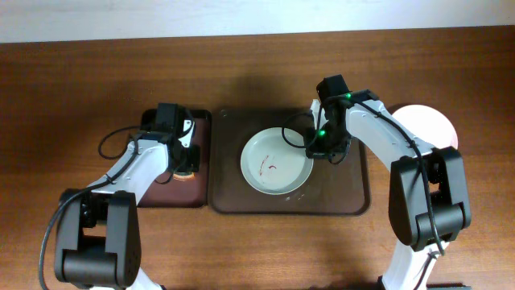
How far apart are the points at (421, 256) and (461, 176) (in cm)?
13.9
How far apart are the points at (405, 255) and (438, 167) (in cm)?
15.4
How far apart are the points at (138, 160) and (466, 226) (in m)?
0.49
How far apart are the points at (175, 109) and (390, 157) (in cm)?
42.2
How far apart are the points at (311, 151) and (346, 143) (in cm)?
9.4
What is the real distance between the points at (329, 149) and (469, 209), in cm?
35.0
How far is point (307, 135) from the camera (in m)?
0.83
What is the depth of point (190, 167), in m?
0.84
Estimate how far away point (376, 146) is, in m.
0.59
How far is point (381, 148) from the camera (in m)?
0.57
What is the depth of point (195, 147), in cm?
84.4
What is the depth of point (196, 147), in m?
0.84
